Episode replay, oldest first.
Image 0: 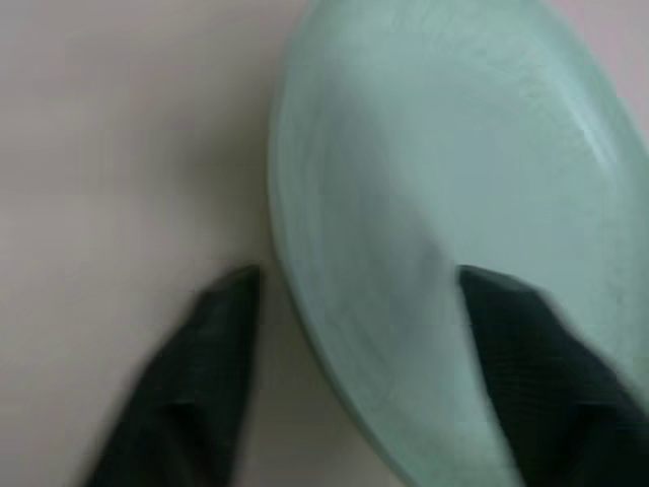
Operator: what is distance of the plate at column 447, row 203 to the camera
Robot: Relative to the camera, the plate at column 447, row 203 sits at a depth of 13.3 cm.
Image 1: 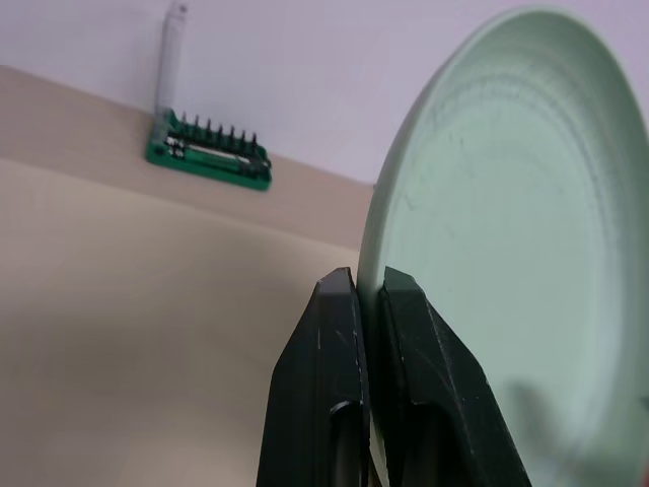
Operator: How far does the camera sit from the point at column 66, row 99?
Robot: From the lens, the point at column 66, row 99 is about 46.0 cm away.
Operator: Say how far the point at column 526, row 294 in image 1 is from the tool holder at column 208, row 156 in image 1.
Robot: The real-world distance between the point at column 526, row 294 in image 1 and the tool holder at column 208, row 156 in image 1 is approximately 39.6 cm.
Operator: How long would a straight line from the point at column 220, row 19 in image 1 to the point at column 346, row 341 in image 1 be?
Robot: Straight-line distance, the point at column 220, row 19 in image 1 to the point at column 346, row 341 in image 1: 50.2 cm.
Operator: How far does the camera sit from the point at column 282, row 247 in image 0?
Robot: Looking through the camera, the point at column 282, row 247 in image 0 is about 9.8 cm away.
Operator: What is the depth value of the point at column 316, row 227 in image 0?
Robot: Measured from the camera, the point at column 316, row 227 in image 0 is 10.6 cm away.
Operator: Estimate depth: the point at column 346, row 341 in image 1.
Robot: Measured from the camera, the point at column 346, row 341 in image 1 is 6.8 cm away.
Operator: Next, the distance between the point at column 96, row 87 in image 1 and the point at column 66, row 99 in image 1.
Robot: Going straight from the point at column 96, row 87 in image 1 to the point at column 66, row 99 in image 1 covers 4.4 cm.
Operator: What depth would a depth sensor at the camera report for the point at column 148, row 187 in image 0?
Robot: The point at column 148, row 187 in image 0 is at a depth of 8.8 cm.
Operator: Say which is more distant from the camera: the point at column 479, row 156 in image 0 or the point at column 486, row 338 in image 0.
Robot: Between the point at column 479, row 156 in image 0 and the point at column 486, row 338 in image 0, the greater distance from the camera belongs to the point at column 479, row 156 in image 0.
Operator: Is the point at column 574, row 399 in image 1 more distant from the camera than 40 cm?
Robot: no
